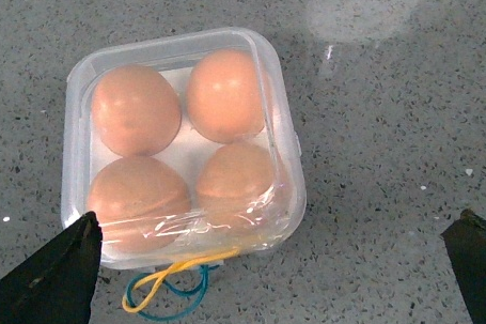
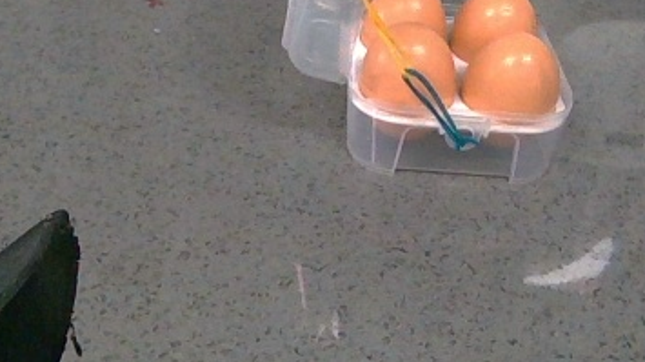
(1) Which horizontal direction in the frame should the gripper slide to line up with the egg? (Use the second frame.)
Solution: Right.
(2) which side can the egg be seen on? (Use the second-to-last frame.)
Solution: Left.
